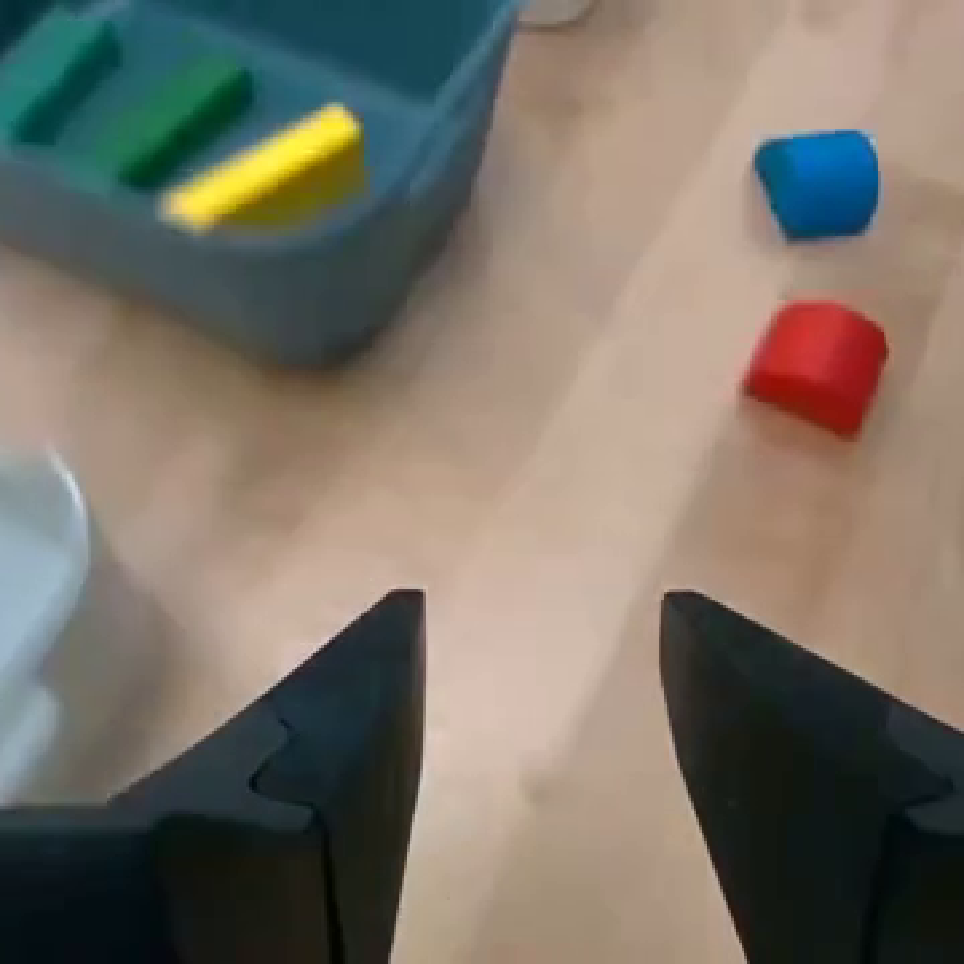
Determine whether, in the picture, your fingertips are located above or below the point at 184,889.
Above

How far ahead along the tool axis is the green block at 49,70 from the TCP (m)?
About 0.242 m

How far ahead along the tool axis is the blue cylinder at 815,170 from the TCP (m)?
About 0.210 m

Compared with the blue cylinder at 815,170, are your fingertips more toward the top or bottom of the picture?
Bottom

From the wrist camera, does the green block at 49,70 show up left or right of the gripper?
Left

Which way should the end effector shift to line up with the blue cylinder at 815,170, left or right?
Right

